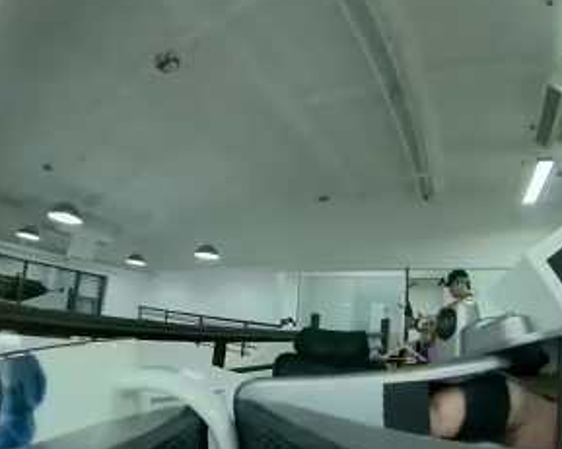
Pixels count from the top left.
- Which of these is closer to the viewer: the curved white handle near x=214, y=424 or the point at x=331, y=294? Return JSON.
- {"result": "curved white handle near x=214, y=424"}
